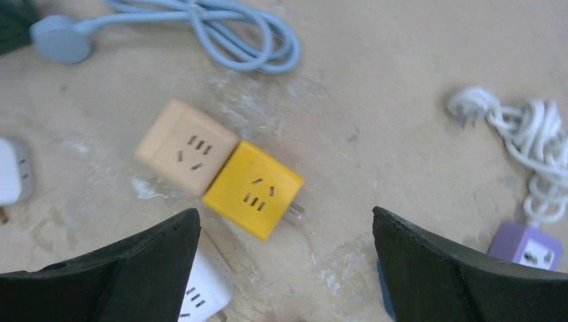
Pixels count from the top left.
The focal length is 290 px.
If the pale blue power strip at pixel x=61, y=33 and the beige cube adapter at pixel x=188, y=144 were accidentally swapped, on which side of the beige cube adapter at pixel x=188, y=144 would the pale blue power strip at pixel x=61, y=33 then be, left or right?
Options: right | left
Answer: right
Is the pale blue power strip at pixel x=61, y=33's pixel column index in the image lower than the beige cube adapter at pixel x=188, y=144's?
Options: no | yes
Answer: yes
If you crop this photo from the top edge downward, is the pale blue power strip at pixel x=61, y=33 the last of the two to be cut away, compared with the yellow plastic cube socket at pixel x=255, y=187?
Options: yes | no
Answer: no
